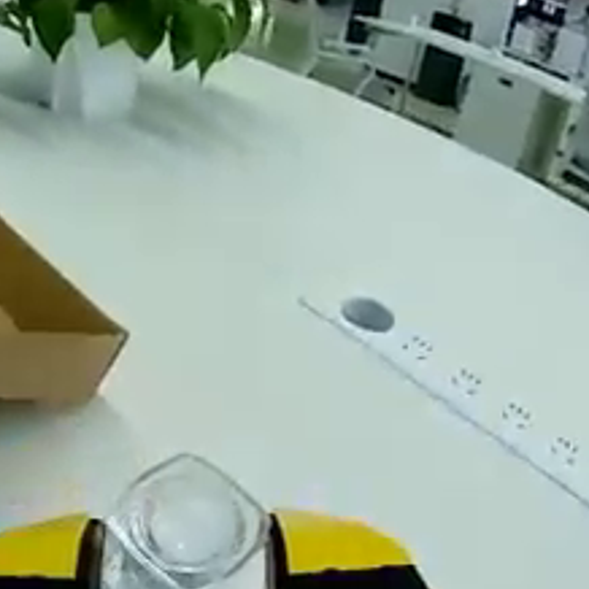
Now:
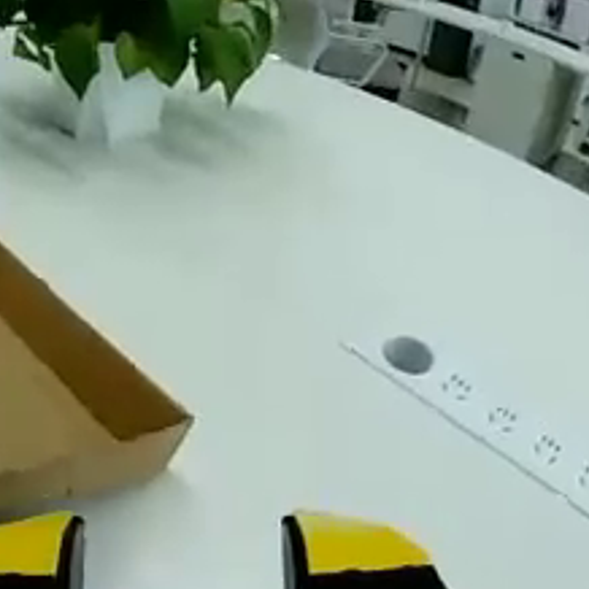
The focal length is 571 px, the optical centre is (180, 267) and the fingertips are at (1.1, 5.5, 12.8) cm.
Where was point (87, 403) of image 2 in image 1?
[16, 317]
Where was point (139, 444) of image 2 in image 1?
[55, 344]
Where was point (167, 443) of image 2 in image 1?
[96, 359]
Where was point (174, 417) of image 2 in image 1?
[104, 328]
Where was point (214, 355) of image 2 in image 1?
[168, 300]
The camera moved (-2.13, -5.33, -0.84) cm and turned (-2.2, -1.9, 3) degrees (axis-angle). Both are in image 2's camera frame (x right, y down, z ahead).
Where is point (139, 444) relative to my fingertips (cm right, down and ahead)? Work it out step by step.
In image 1: (55, 344)
Lens distortion: small
Without the rotation = (55, 344) rotated by (2.2, 1.9, -3) degrees = (79, 327)
Disparity in y = 327 − 444 = -117 px
Pixels from centre = 327 − 267 = 60 px
Depth = (focal length × move down − pixels from centre × move ahead) ÷ disparity = (571 × (-5.33) − 60 × (-0.84)) ÷ (-117) = (-3043.43 − (-50.4)) ÷ (-117) = -2993.03 ÷ (-117) = 25.6 cm
Right of the camera ≈ -1.9 cm
Down from the camera ≈ 8.2 cm
Offset = (right, down, depth) − fingertips = (-1.9, 8.2, 25.6) − (1.1, 5.5, 12.8) = (-3.0, 2.7, 12.8) cm
Would closing now pinch that exact spot? no
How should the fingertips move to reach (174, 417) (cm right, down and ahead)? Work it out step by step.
In image 1: (104, 328)
Lens distortion: small
Without the rotation = (104, 328) rotated by (2.2, 1.9, -3) degrees = (126, 309)
Disparity in y = 309 − 417 = -108 px
Pixels from centre = 309 − 267 = 42 px
Depth = (focal length × move down − pixels from centre × move ahead) ÷ disparity = (571 × (-5.33) − 42 × (-0.84)) ÷ (-108) = (-3043.43 − (-35.28)) ÷ (-108) = -3008.15 ÷ (-108) = 27.9 cm
Right of the camera ≈ -0.3 cm
Down from the camera ≈ 7.5 cm
Offset = (right, down, depth) − fingertips = (-0.3, 7.5, 27.9) − (1.1, 5.5, 12.8) = (-1.4, 2.0, 15.1) cm
Would closing now pinch that exact spot? no
